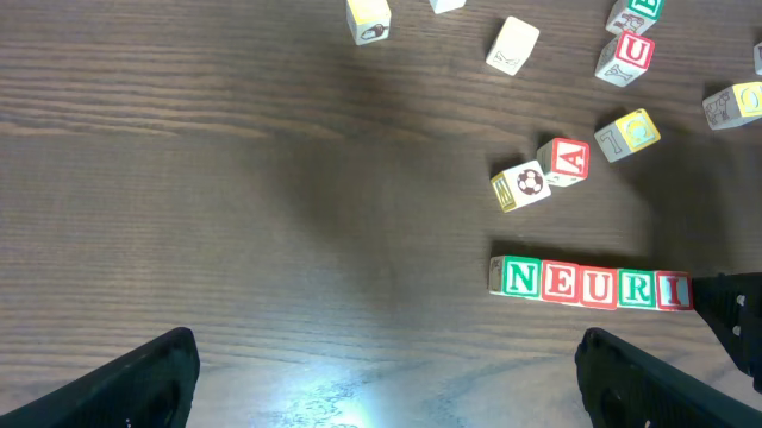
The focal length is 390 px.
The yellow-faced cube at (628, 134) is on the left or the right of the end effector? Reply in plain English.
To line up with the yellow-faced cube at (628, 134), the gripper must shift right.
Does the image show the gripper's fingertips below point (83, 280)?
Yes.
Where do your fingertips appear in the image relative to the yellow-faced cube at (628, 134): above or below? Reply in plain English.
In the image, the fingertips are below the yellow-faced cube at (628, 134).
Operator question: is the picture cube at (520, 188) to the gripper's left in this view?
no
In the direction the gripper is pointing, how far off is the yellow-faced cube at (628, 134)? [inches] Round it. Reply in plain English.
The forward offset of the yellow-faced cube at (628, 134) from the gripper's fingertips along the gripper's pointing direction is 9 inches.
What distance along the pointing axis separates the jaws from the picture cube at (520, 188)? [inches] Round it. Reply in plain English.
Counting only the direction the gripper points, the picture cube at (520, 188) is ahead of the jaw tips by 8 inches.
